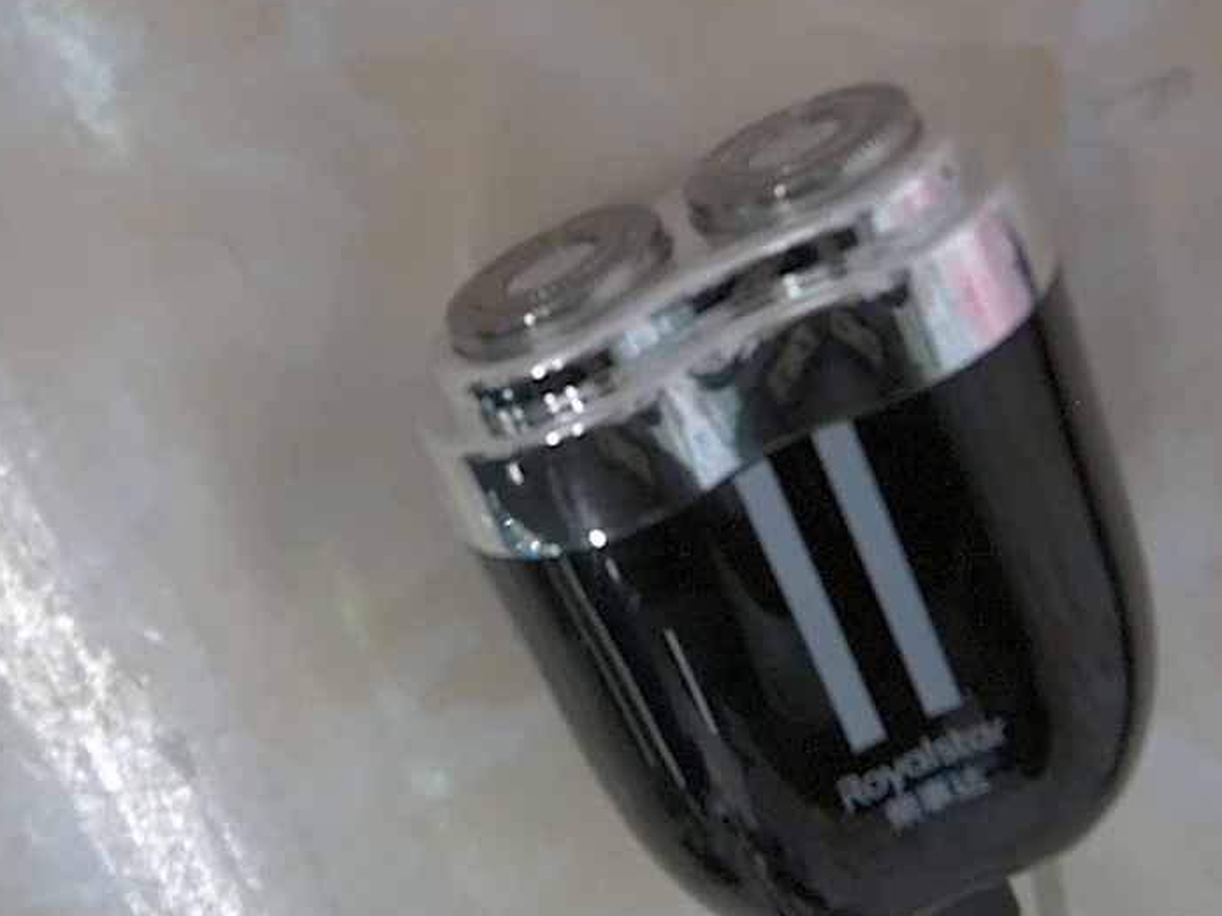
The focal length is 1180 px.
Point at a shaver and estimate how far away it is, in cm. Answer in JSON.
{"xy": [763, 428], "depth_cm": 9.0}
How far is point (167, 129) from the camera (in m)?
0.113
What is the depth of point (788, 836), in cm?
10.5
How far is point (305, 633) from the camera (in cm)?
12.9
